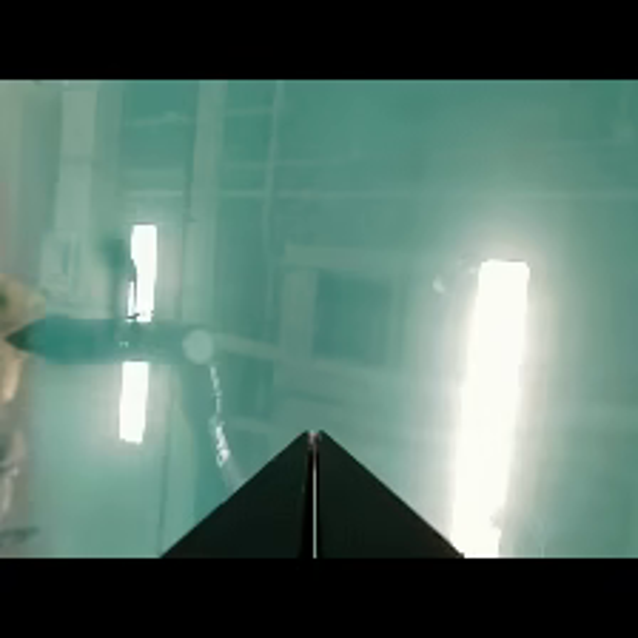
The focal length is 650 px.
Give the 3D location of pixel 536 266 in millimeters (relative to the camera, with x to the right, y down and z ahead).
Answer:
(140, -48, 353)

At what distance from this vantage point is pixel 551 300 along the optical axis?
1.143ft

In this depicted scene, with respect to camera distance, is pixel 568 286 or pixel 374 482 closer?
pixel 374 482

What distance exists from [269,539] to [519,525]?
292mm

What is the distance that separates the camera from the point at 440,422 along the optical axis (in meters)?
0.386

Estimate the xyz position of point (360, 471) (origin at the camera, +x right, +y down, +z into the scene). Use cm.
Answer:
(1.8, 2.5, 13.9)

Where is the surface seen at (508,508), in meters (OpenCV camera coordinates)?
(0.129, 0.086, 0.364)

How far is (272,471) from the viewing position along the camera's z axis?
0.458 feet

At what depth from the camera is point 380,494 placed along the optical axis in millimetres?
127

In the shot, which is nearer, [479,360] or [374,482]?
[374,482]

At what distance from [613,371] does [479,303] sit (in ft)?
0.255

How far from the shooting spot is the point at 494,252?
0.366 meters

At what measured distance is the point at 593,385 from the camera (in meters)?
0.337

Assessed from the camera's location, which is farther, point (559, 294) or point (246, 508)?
point (559, 294)

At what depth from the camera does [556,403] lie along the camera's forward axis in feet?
1.141

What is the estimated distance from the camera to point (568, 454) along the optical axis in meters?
0.345

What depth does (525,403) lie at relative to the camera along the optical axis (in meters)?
0.357

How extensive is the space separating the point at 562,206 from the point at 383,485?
0.893 feet

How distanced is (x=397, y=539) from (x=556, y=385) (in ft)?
0.894

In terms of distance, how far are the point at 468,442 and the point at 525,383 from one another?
0.048 m

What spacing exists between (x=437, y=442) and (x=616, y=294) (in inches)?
4.96
